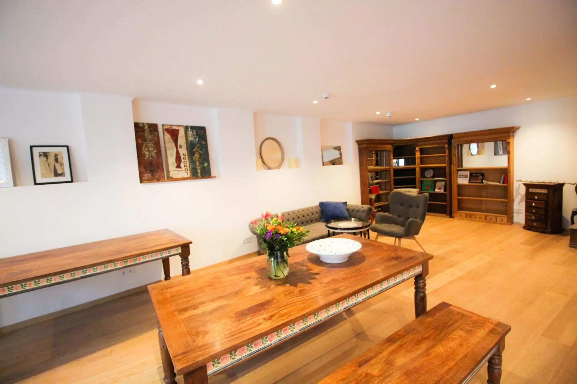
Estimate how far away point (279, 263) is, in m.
1.762
